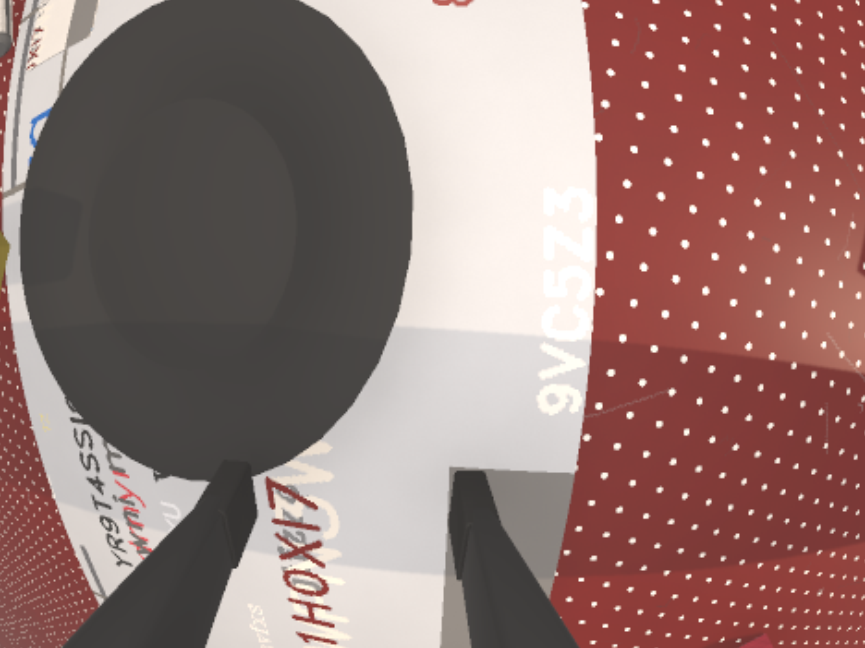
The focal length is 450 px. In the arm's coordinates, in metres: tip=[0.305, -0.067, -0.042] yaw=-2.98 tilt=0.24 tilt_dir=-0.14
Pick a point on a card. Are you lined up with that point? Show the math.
Card: at (78, 4)
Going straight down, the gripper lands at: (365, 472)
Gap right in the image ≈ -0.141 m
Gap up in the image ≈ 0.192 m
Image right, in the arm's axes = (cos(yaw), sin(yaw)) = (cos(-2.98), sin(-2.98)) = (-0.987, -0.161)
Image up, in the arm's axes = (-sin(yaw), cos(yaw)) = (0.161, -0.987)
Move = gap right × image right + gap up × image up = -0.141 × (-0.987, -0.161) + 0.192 × (0.161, -0.987) = (0.170, -0.167) m
Target = tip + move = (0.305, -0.067) + (0.170, -0.167) = (0.475, -0.234) m
Distance to move = √(0.170² + (-0.167)²) = 0.238 m
Lined up (within 0.02 m)? 0.238 ≥ 0.02, so no
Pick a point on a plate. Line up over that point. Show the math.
Plate: at (217, 231)
Going straight down, the gripper lands at: (365, 472)
Gap right in the image ≈ -0.047 m
Gap up in the image ≈ 0.076 m
Image right, in the arm's axes = (cos(yaw), sin(yaw)) = (cos(-2.98), sin(-2.98)) = (-0.987, -0.161)
Image up, in the arm's axes = (-sin(yaw), cos(yaw)) = (0.161, -0.987)
Move = gap right × image right + gap up × image up = -0.047 × (-0.987, -0.161) + 0.076 × (0.161, -0.987) = (0.059, -0.067) m
Target = tip + move = (0.305, -0.067) + (0.059, -0.067) = (0.364, -0.134) m
Distance to move = √(0.059² + (-0.067)²) = 0.089 m
Lined up already (within 0.02 m)? 0.089 ≥ 0.02, so no
